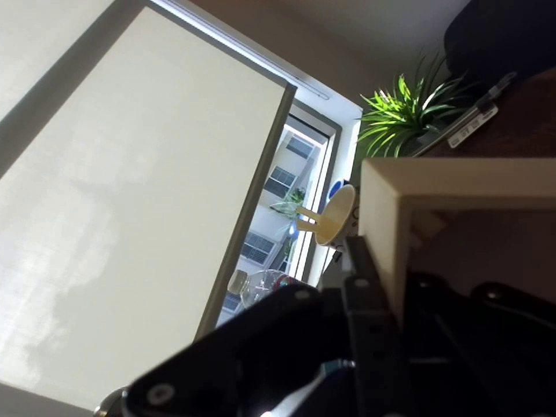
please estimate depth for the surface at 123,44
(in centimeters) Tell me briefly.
The surface at 123,44 lies at roughly 144.1 centimeters from the camera.

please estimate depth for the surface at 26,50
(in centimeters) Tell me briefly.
The surface at 26,50 lies at roughly 125.0 centimeters from the camera.

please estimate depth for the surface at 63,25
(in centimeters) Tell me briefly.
The surface at 63,25 lies at roughly 134.3 centimeters from the camera.

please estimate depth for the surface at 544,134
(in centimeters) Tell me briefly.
The surface at 544,134 lies at roughly 44.8 centimeters from the camera.

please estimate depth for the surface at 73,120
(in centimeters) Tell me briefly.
The surface at 73,120 lies at roughly 123.8 centimeters from the camera.

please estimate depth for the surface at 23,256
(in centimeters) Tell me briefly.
The surface at 23,256 lies at roughly 103.3 centimeters from the camera.

